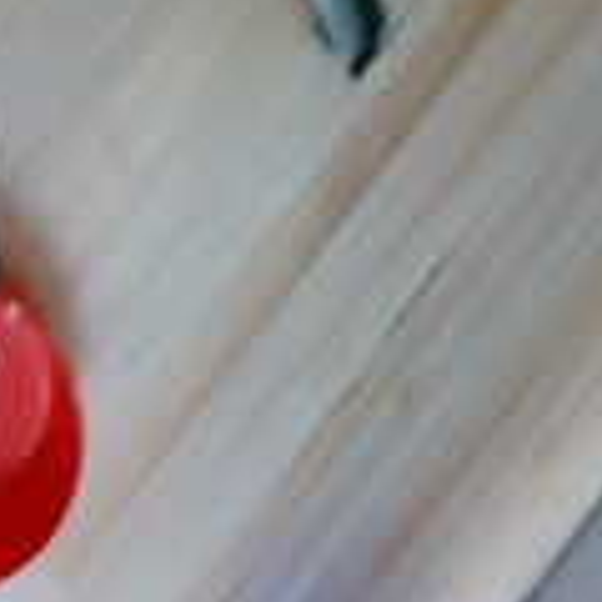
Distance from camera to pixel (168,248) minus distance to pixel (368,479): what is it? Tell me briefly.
-11.0 cm, approximately.
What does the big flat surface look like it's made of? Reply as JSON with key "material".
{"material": "wood"}
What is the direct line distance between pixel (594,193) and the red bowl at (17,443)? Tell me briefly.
Approximately 41.0 cm.
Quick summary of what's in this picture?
A blurry close-up of a pale surface with diagonal grain, with a round red object cut off at the left edge and a small dark and grey-blue item at the top.
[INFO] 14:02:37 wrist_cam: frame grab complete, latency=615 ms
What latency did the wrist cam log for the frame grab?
The logged latency was 615 ms.
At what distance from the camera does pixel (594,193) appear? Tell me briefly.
Close to 46.4 cm.
